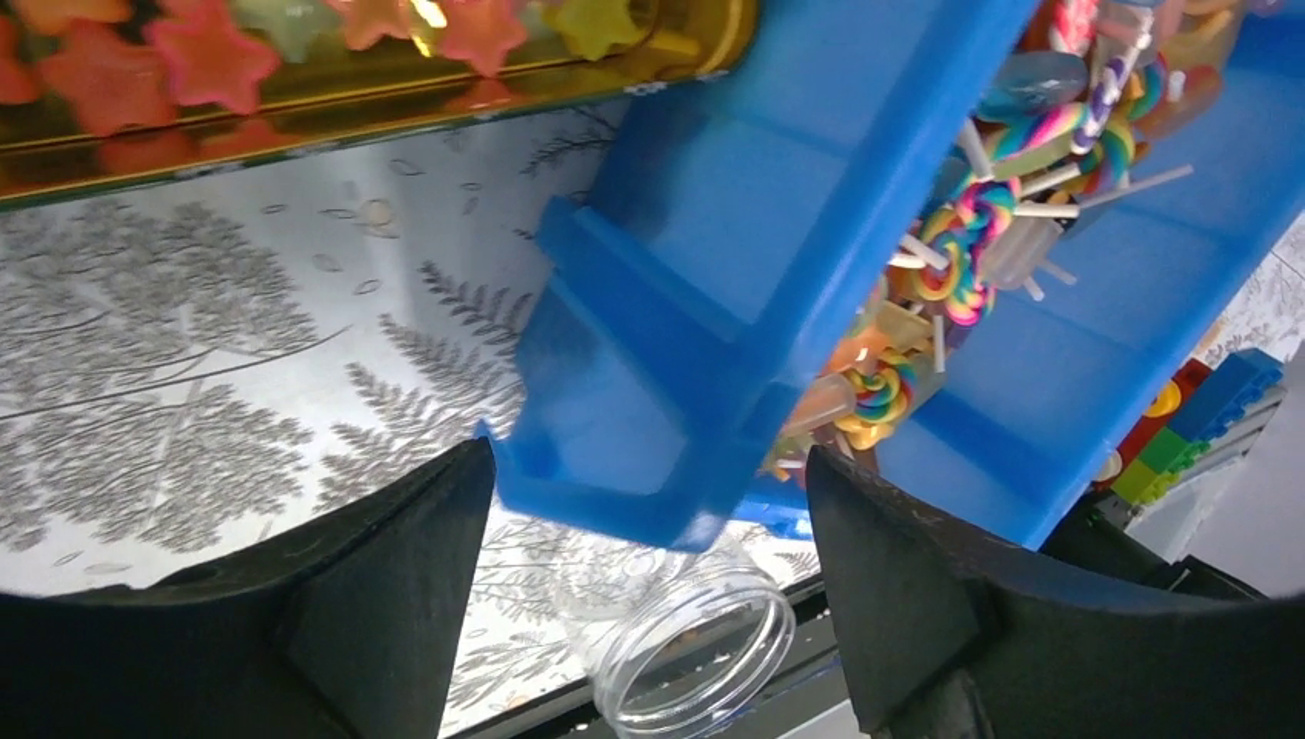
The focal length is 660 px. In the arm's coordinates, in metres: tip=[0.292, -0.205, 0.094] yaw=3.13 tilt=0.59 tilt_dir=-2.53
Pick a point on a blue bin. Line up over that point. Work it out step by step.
Blue bin: at (724, 262)
Where the gripper would land: (589, 393)
Offset right in the picture ≈ 0.016 m
Offset up in the picture ≈ 0.045 m
Picture right, in the arm's axes = (cos(yaw), sin(yaw)) = (cos(3.13), sin(3.13)) = (-1.000, 0.012)
Picture up, in the arm's axes = (-sin(yaw), cos(yaw)) = (-0.012, -1.000)
Move = offset right · picture right + offset up · picture up = 0.016 · (-1.000, 0.012) + 0.045 · (-0.012, -1.000) = (-0.017, -0.045) m
New position = tip + move = (0.292, -0.205) + (-0.017, -0.045) = (0.275, -0.250) m
Length of the move = √((-0.017)² + (-0.045)²) = 0.048 m
Lined up before moving (within 0.02 m)? 0.048 ≥ 0.02, so no
